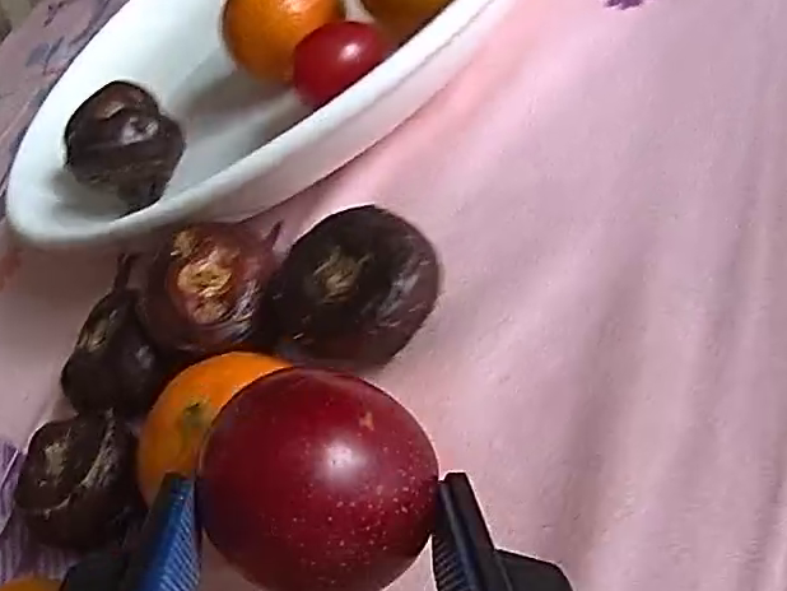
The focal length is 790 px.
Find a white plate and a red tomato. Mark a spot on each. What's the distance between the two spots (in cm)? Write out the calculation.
White plate: at (168, 59), depth: about 37.1 cm
Red tomato: at (338, 52), depth: about 22.7 cm
Offset in the image plane: about 9.2 cm
Depth offset = 37.1 - 22.7 = 14.4 cm
Total distance = sqrt(offset in the image plane^2 + depth offset^2) = sqrt(9.2^2 + 14.4^2) = 17.1 cm
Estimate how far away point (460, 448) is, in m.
0.16
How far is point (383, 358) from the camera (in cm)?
17.9
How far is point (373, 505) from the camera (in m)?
0.11
